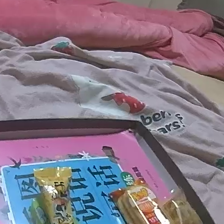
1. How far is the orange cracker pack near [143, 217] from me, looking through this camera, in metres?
Close to 0.253m.
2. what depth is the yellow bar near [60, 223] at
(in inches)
Around 7.6in.
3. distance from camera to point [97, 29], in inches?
It's roughly 30.9in from the lens.
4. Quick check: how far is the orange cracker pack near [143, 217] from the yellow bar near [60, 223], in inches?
Estimated: 4.1in.
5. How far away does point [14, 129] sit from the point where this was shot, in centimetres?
Its depth is about 31.5cm.
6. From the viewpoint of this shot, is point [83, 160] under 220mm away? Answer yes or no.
no
